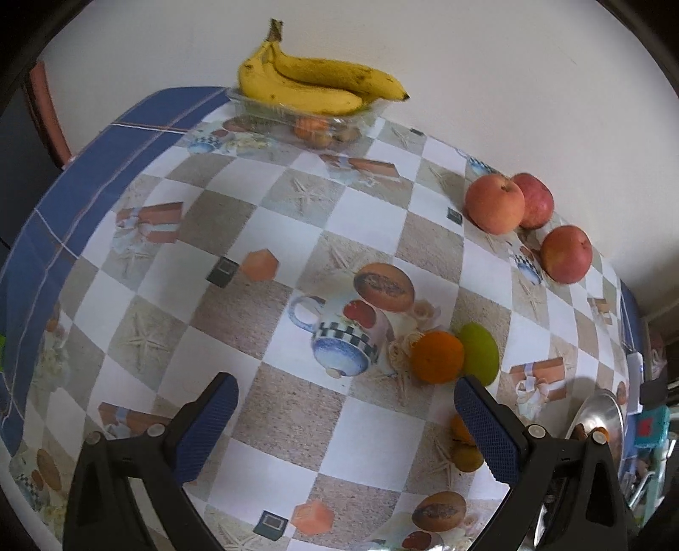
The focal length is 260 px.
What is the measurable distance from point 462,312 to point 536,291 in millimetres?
124

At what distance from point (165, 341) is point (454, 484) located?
0.260 meters

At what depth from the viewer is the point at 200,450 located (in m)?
0.068

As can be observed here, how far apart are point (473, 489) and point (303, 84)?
465mm

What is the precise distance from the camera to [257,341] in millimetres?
182

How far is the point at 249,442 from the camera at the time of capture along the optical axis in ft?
0.502

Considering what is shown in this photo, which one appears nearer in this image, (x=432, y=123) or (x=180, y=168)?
(x=180, y=168)

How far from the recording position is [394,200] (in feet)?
0.829

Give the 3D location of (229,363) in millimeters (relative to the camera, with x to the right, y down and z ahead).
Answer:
(-83, 48, 172)

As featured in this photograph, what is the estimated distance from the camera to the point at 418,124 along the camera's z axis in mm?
318

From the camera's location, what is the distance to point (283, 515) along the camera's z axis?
134 mm

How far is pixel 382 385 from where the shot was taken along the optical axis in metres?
0.186

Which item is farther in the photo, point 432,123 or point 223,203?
point 432,123

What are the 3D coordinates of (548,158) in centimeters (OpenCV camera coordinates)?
(31.3, -21.4, 26.4)

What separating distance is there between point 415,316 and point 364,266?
6.0 centimetres

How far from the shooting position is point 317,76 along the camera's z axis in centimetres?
22.2

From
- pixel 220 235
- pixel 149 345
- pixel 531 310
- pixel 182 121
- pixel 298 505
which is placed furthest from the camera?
pixel 182 121

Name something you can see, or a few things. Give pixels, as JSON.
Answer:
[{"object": "clear plastic tray", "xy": [306, 112]}]
